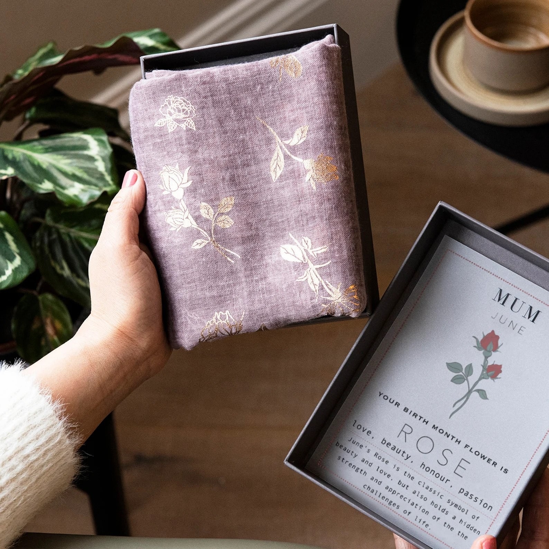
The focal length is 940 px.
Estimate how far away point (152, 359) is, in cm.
67.7
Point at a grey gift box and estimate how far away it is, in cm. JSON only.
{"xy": [352, 114], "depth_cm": 62.4}
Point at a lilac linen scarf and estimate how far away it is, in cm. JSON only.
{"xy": [250, 194], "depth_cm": 60.8}
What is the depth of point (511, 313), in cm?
60.3
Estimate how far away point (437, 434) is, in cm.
61.0
